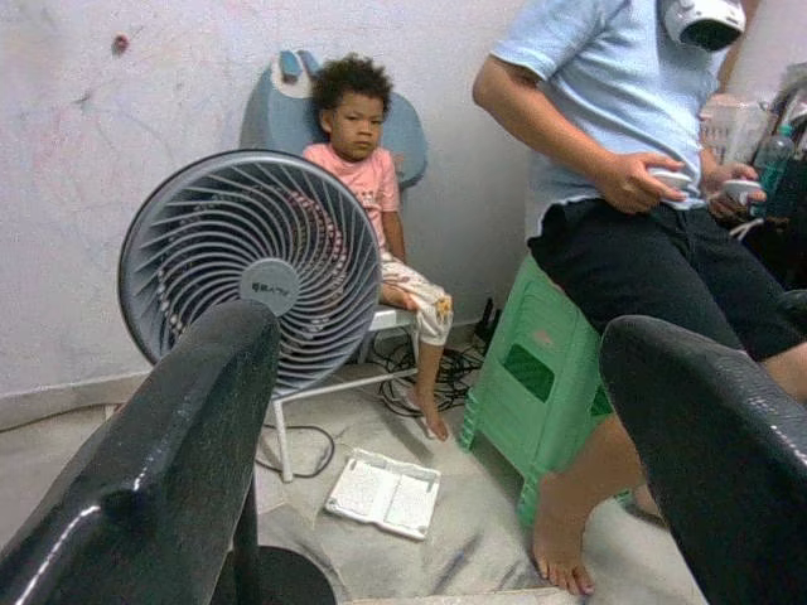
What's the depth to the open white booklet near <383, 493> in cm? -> I'd estimate 113.8 centimetres.
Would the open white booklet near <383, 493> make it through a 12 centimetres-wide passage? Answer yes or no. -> no
